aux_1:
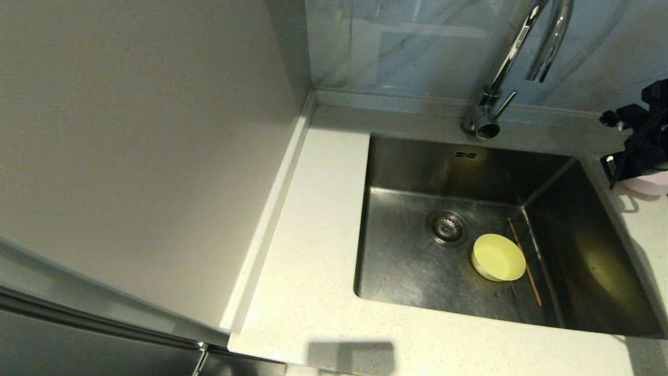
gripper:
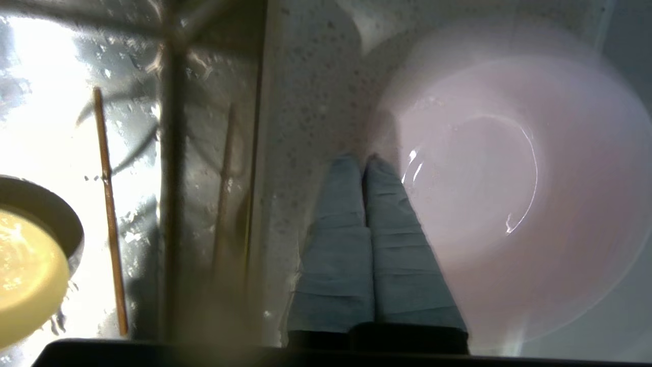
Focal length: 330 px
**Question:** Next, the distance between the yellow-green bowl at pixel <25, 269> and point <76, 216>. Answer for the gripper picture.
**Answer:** 5.5 centimeters

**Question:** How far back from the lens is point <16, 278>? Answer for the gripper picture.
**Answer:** 27.0 centimeters

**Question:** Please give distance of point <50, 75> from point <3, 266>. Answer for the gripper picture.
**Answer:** 16.1 centimeters

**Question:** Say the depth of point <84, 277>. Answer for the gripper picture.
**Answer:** 30.0 centimeters

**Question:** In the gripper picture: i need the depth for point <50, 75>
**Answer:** 27.0 centimeters

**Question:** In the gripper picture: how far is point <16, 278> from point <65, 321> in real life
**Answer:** 5.8 centimeters

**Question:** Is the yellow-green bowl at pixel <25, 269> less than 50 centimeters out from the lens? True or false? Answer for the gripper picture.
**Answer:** True

